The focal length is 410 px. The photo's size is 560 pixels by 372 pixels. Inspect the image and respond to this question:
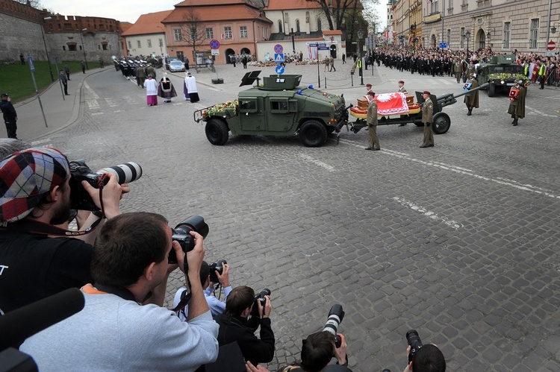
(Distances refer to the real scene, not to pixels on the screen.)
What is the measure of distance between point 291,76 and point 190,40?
5811cm

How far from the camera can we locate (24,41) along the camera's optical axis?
5512 centimetres

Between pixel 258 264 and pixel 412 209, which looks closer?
pixel 258 264

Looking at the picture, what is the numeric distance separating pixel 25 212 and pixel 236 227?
5153 mm

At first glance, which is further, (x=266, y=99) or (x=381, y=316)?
(x=266, y=99)

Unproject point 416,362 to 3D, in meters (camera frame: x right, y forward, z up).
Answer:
(0.90, 2.75, -1.17)

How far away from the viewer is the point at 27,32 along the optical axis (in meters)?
56.1

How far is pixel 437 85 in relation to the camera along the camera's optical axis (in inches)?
1051

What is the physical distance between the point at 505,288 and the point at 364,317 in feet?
6.10

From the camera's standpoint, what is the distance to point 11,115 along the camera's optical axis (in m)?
15.1

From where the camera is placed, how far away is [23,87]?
1303 inches

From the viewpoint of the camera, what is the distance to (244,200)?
27.5 ft

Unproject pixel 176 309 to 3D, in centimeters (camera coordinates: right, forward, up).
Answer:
(-52, 207, -62)

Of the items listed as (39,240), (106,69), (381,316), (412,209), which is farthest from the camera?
(106,69)

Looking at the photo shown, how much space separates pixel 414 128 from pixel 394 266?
9.97 meters

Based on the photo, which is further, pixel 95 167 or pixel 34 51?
pixel 34 51

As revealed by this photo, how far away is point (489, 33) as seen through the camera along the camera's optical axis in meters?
37.7

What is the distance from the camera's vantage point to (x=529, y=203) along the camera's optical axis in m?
7.51

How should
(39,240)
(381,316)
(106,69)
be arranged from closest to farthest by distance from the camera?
(39,240) → (381,316) → (106,69)

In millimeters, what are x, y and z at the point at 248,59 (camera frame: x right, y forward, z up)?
(-4476, 58438, 17906)

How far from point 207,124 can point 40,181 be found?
11407mm

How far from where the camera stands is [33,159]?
213cm

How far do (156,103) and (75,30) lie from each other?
65.0 metres
